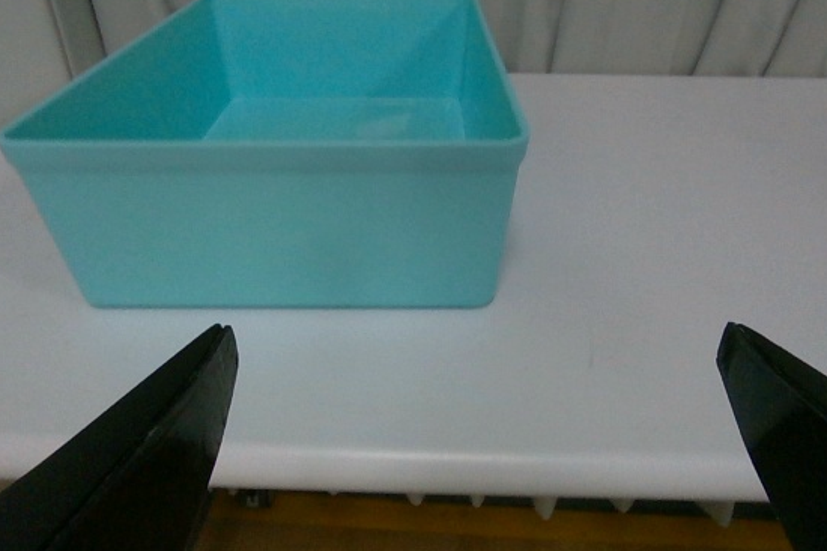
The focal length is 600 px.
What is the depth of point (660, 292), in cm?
35.4
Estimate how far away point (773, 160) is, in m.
0.522
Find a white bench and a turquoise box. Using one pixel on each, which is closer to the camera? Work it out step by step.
White bench: pixel (687, 253), depth ≈ 39.1 cm
Turquoise box: pixel (287, 216), depth ≈ 29.4 cm
Comparison: 29.4 < 39.1
Closer: turquoise box
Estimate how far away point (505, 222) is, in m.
0.301
